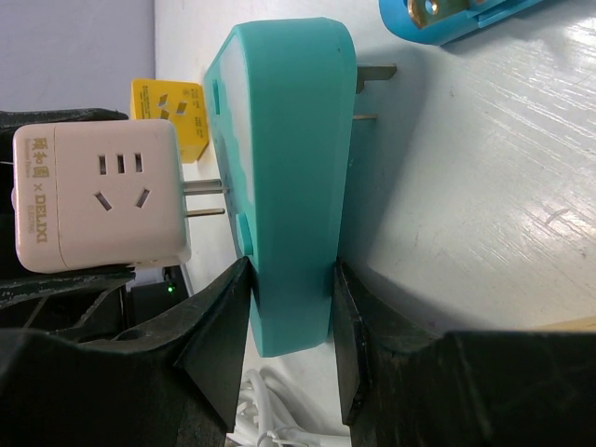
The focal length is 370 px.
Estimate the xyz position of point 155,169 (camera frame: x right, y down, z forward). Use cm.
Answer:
(-5.9, -2.0, 14.2)

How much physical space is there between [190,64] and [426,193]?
1.100 ft

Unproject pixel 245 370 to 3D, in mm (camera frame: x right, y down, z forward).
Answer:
(-48, 119, 292)

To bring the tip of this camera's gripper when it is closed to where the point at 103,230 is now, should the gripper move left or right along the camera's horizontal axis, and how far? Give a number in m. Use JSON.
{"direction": "left", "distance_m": 0.068}

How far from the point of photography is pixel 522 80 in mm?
81

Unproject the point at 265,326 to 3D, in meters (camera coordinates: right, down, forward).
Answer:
(-0.016, 0.041, 0.143)

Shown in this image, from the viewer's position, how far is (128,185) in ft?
0.454

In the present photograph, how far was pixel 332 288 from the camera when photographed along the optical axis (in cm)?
13.8

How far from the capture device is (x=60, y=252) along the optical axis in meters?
0.128

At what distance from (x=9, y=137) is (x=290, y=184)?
0.421 feet

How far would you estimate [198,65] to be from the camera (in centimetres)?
33.7

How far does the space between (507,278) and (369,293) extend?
0.035 meters

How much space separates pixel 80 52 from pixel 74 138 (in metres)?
0.536

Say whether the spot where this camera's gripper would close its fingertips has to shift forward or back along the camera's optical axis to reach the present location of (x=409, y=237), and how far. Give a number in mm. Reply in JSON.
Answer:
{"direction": "back", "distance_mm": 32}

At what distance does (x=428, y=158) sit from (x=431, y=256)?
2.9cm

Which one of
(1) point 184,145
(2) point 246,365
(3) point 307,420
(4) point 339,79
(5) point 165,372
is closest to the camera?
(5) point 165,372

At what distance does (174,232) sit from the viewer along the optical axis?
140mm

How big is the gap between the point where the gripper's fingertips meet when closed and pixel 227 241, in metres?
0.168

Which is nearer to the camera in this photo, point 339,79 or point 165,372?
point 165,372

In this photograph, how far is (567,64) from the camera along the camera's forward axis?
0.240 feet

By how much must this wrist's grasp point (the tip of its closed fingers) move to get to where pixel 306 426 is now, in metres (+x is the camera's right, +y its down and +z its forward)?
(0.006, 0.095, 0.052)

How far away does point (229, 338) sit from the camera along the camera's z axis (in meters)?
0.100

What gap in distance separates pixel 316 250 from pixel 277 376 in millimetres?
143

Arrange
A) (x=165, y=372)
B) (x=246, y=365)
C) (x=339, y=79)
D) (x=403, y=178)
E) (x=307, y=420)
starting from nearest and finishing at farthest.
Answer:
1. (x=165, y=372)
2. (x=339, y=79)
3. (x=403, y=178)
4. (x=307, y=420)
5. (x=246, y=365)

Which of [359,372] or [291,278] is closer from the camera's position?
[359,372]

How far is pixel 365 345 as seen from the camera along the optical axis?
0.215ft
